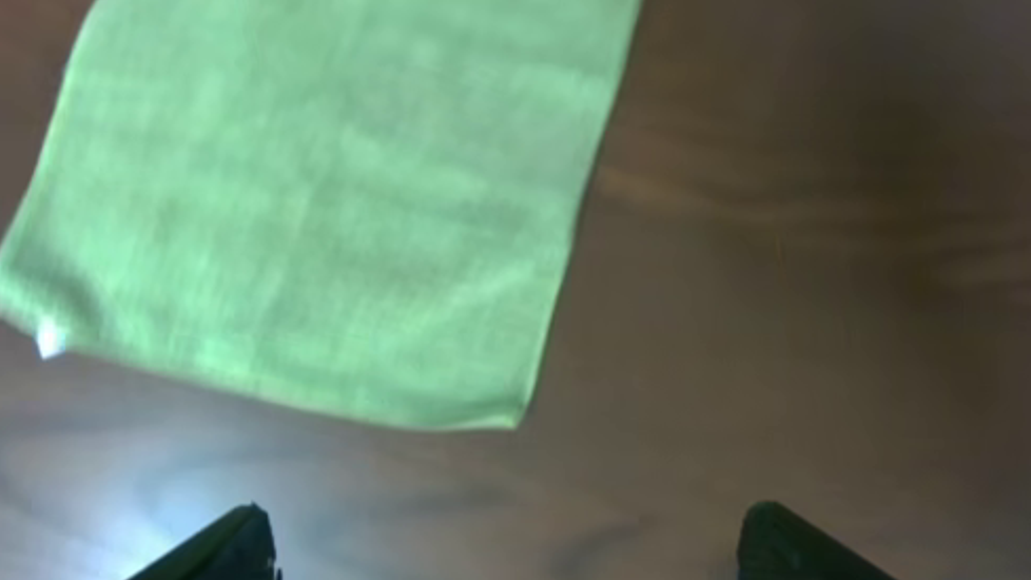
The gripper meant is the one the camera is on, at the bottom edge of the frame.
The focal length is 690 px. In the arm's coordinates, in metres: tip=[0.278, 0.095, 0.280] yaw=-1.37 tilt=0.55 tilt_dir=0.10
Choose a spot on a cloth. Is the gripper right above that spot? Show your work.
Cloth: at (289, 237)
Where the gripper would land: (468, 427)
Gap right in the image ≈ -0.103 m
Gap up in the image ≈ 0.107 m
Image right, in the arm's axes = (cos(yaw), sin(yaw)) = (cos(-1.37), sin(-1.37)) = (0.199, -0.980)
Image up, in the arm's axes = (-sin(yaw), cos(yaw)) = (0.980, 0.199)
Move = gap right × image right + gap up × image up = -0.103 × (0.199, -0.980) + 0.107 × (0.980, 0.199) = (0.084, 0.122) m
New position = tip + move = (0.278, 0.095) + (0.084, 0.122) = (0.362, 0.217) m
Length of the move = √(0.084² + 0.122²) = 0.148 m
Lined up (within 0.02 m)? 0.148 ≥ 0.02, so no
